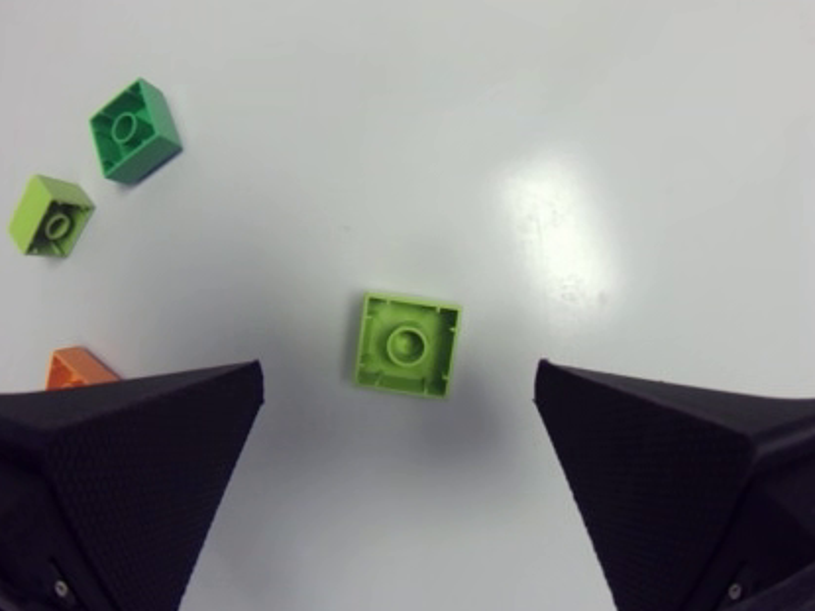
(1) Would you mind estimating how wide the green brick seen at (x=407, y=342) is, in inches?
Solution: 1.3 in.
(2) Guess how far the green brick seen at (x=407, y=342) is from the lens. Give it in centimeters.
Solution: 14.9 cm.
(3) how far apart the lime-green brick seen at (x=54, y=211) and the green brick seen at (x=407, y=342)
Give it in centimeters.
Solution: 16.7 cm.
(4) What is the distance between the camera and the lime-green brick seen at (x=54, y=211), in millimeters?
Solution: 156 mm.
